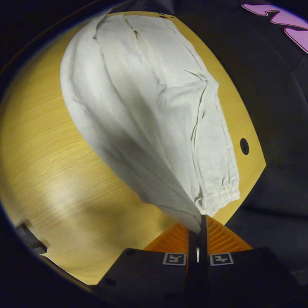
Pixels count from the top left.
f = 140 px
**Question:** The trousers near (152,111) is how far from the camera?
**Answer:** 20.4 cm

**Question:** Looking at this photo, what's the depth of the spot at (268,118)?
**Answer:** 31.6 cm

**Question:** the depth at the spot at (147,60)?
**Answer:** 21.7 cm

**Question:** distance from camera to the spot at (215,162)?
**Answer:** 24.9 cm

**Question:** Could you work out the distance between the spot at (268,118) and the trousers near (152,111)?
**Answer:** 38.9 cm

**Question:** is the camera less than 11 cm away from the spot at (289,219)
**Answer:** Nope

